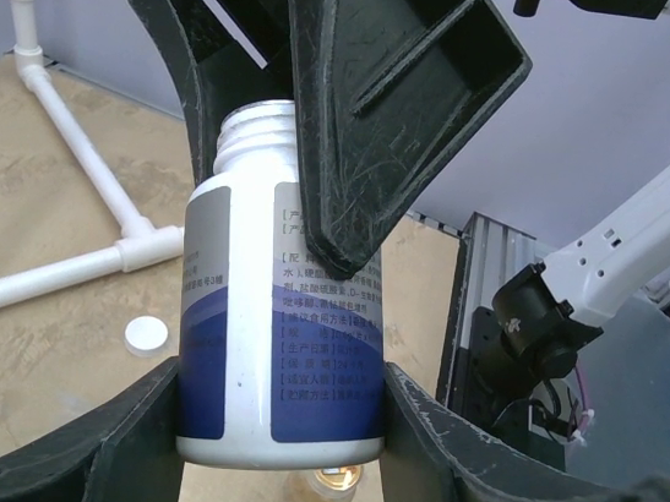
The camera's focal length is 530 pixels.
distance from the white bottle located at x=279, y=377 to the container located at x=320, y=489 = 282 millimetres
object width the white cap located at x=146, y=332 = 40 millimetres
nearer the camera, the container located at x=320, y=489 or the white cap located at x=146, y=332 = The container
